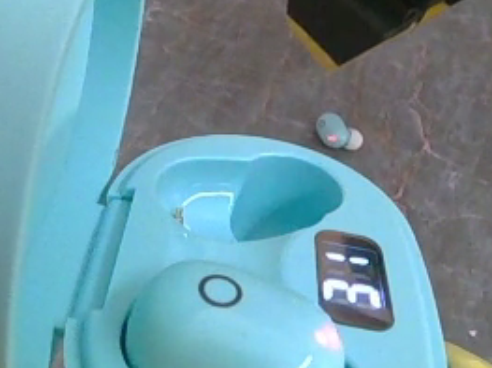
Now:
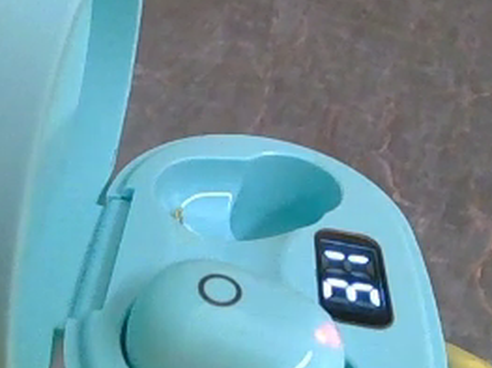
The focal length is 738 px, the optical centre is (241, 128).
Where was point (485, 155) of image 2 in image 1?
out of view
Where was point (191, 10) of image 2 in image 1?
out of view
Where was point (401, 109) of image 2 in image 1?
[432, 57]
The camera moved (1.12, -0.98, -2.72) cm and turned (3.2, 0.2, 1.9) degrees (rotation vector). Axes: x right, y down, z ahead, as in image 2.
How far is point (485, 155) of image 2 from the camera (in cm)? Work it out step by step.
In image 1: out of view, so can't triangulate
Depth: about 49.7 cm
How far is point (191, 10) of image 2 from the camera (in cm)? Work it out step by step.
In image 1: out of view, so can't triangulate
Depth: about 55.9 cm
